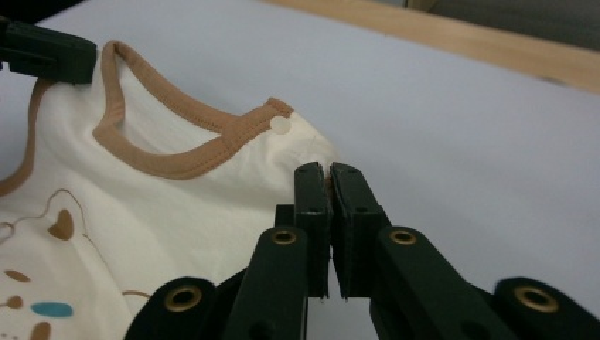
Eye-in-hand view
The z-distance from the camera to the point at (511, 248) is 17 cm.
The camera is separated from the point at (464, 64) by 27 cm.
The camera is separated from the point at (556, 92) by 23 cm.
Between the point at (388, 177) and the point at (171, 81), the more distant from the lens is the point at (171, 81).
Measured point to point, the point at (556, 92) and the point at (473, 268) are 17 cm apart.
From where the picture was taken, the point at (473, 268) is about 16 cm away.
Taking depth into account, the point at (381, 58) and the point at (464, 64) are 7 cm apart.
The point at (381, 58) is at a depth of 28 cm.
